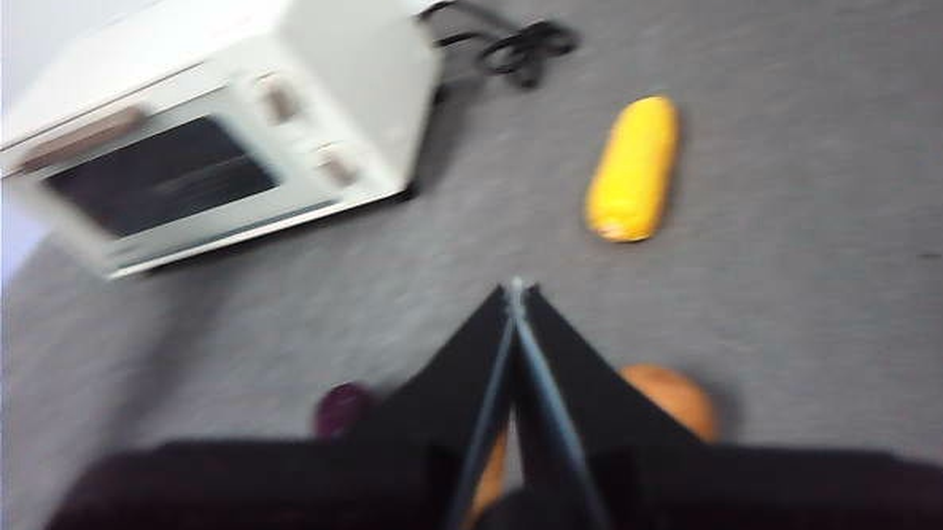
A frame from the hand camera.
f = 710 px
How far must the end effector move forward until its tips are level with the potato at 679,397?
6.5 inches.
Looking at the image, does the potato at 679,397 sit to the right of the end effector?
Yes.
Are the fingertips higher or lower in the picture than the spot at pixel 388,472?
Higher.
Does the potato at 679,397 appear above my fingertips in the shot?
No.
